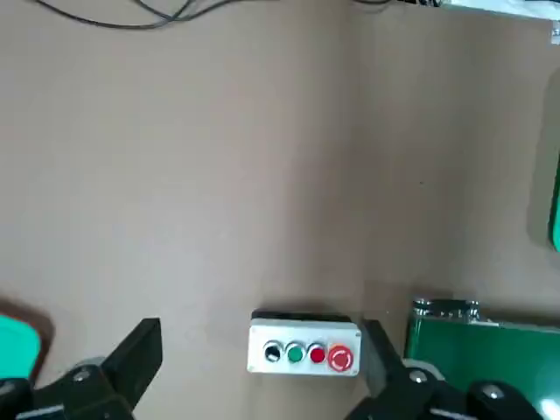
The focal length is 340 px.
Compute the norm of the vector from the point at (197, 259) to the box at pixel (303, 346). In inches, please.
9 in

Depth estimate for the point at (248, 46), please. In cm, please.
56 cm

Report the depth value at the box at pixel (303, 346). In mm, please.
505 mm

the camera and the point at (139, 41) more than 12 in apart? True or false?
true

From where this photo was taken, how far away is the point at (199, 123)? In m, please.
0.56 m

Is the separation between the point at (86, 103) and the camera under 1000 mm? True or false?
true

